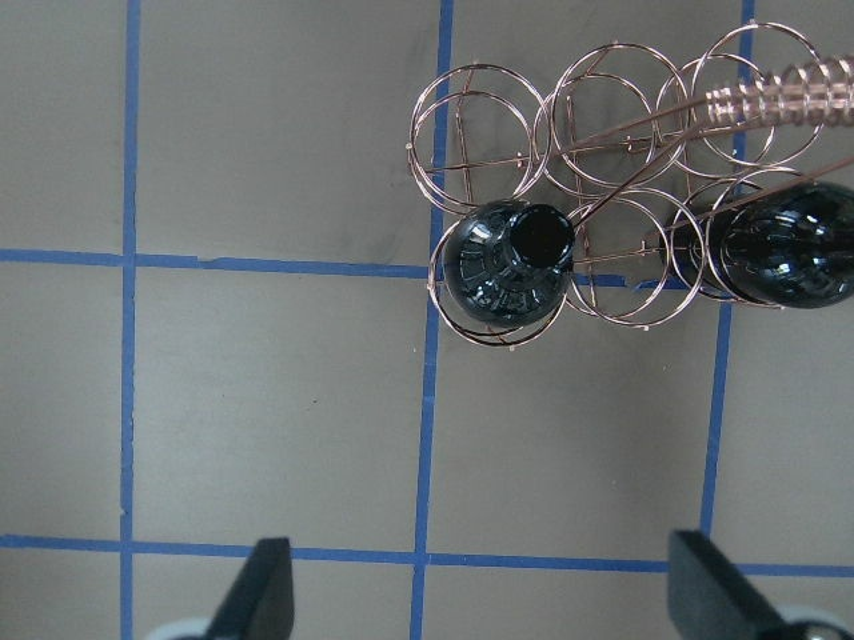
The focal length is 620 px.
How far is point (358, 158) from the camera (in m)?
0.486
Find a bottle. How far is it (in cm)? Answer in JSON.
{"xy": [509, 254], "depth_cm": 24.5}
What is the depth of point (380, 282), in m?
0.495
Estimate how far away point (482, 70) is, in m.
0.482
